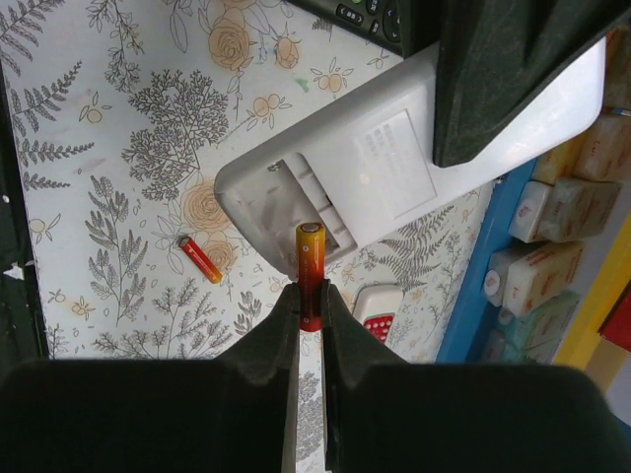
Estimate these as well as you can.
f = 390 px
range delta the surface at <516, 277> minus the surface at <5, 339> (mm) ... 205
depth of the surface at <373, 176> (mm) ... 130
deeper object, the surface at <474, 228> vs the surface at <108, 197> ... surface at <474, 228>
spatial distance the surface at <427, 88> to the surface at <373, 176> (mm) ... 32
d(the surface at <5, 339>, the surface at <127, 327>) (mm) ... 71
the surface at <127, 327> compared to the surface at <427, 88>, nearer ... surface at <427, 88>
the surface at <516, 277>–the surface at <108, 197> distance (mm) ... 425
